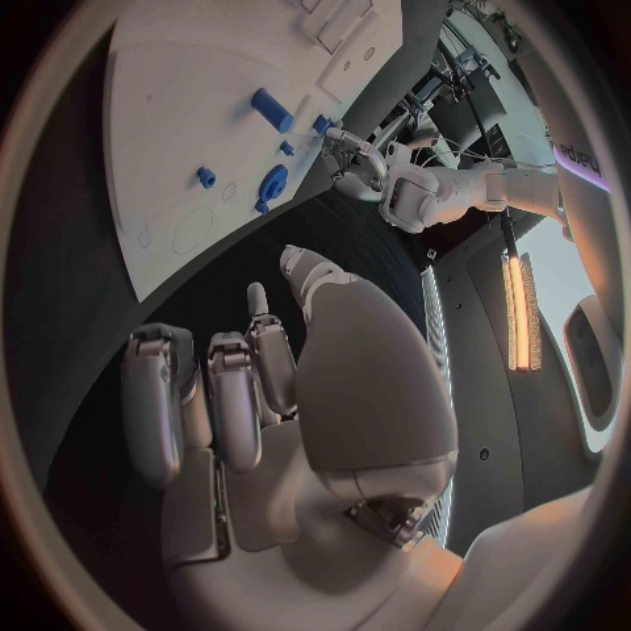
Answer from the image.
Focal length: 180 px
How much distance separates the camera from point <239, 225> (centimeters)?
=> Around 30 centimeters
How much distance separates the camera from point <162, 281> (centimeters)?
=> Around 19 centimeters
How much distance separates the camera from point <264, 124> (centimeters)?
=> Around 15 centimeters
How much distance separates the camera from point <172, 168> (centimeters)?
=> Around 10 centimeters
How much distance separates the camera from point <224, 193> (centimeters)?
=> Around 19 centimeters
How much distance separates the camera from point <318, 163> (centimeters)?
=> Around 40 centimeters
